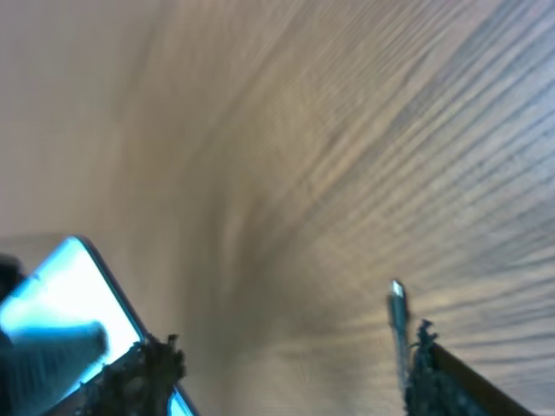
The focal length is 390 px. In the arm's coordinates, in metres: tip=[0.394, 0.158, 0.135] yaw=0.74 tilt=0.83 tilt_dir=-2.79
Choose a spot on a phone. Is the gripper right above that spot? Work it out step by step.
Phone: pixel (67, 306)
Where the gripper would land: (505, 257)
Gap right in the picture ~ -0.183 m
Gap up in the picture ~ -0.037 m
Picture right, in the arm's axes = (cos(yaw), sin(yaw)) = (cos(0.74), sin(0.74)) = (0.738, 0.674)
Picture up, in the arm's axes = (-sin(yaw), cos(yaw)) = (-0.674, 0.738)
Move = gap right * picture right + gap up * picture up = -0.183 * (0.738, 0.674) + (-0.037) * (-0.674, 0.738) = (-0.110, -0.151) m
Goal = tip + move = (0.394, 0.158) + (-0.110, -0.151) = (0.284, 0.007) m
Length of the move = sqrt((-0.110)**2 + (-0.151)**2) = 0.187 m
Lined up (within 0.02 m)? 0.187 >= 0.02, so no
